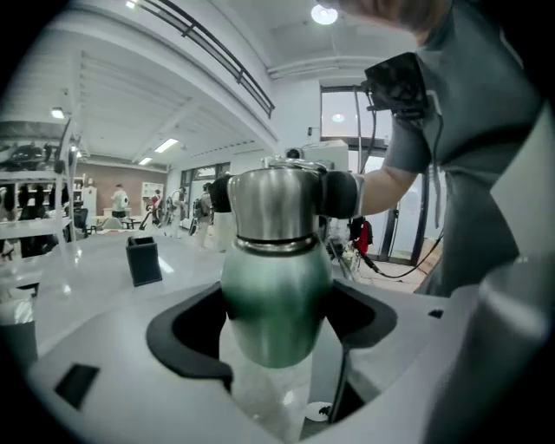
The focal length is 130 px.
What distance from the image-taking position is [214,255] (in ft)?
1.810

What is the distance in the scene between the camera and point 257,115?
6.694 ft

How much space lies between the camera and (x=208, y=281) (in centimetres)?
35.3

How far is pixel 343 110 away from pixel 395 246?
3.554 m

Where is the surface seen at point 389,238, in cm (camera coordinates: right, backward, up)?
(262.1, -242.6, -41.7)

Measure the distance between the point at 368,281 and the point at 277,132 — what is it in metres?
3.617

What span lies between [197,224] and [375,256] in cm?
412.7

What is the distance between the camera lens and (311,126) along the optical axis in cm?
263.5

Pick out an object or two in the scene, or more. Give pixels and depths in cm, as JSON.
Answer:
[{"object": "cup", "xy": [276, 278], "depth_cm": 8.0}]

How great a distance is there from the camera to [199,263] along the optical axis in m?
0.455

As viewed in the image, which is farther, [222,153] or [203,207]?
[222,153]

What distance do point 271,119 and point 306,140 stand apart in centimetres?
122.1

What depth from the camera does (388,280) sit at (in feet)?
5.508

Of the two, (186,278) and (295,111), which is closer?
(186,278)

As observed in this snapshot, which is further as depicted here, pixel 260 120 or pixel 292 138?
pixel 292 138

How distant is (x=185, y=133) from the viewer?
2.552 metres

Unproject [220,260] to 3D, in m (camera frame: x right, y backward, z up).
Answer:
(-0.228, -0.508, -0.170)

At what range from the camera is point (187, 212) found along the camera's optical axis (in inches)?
193.87
